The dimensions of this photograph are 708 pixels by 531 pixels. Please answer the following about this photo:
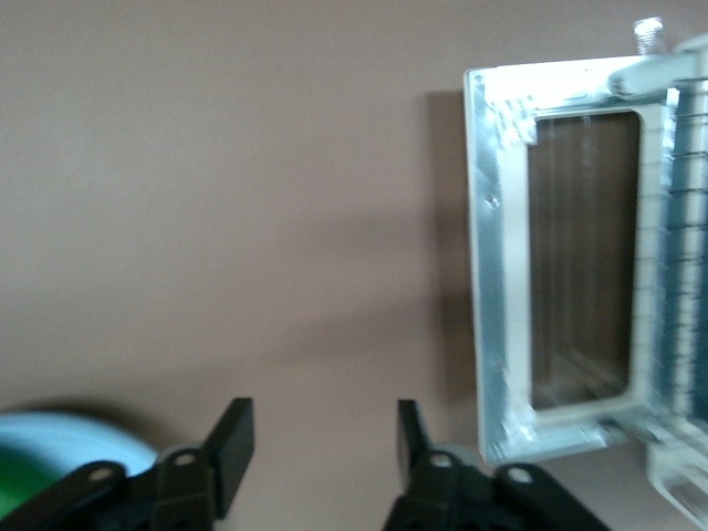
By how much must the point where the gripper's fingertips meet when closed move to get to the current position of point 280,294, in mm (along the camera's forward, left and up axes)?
(167, 49, 32)

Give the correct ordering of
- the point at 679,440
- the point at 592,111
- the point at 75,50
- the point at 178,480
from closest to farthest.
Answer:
the point at 178,480 < the point at 75,50 < the point at 592,111 < the point at 679,440

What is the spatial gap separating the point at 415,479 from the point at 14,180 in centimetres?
31.8

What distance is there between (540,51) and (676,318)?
0.767 ft

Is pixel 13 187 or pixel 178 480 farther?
pixel 13 187

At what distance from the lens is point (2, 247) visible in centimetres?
28.4

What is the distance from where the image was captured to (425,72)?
0.312 m

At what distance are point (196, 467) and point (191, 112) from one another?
25.4cm

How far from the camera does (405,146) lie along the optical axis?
318mm

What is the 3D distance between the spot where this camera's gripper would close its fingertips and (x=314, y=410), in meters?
0.201

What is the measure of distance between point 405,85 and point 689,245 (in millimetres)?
242

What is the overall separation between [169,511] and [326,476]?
12.13 inches

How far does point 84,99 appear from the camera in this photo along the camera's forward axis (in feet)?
0.907

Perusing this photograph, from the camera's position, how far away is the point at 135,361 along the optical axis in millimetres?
312

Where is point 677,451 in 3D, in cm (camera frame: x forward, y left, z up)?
(34.4, -25.9, -15.1)

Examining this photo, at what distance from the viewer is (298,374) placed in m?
0.335

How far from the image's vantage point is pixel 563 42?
0.325 meters

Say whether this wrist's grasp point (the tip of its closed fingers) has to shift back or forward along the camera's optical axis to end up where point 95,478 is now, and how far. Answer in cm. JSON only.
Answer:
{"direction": "back", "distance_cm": 6.0}

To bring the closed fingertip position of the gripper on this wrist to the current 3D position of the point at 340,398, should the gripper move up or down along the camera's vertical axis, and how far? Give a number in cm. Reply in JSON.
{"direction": "down", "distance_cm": 5.4}

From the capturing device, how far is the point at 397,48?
1.002ft

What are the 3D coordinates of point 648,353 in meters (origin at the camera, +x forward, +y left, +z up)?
(0.362, -0.249, -0.075)

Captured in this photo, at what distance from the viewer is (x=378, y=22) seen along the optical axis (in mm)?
300

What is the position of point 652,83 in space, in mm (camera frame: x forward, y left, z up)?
(311, -216, 135)

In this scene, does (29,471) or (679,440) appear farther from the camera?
(679,440)

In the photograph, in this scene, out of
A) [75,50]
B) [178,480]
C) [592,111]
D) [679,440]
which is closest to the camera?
[178,480]

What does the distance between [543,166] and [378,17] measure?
0.170 m
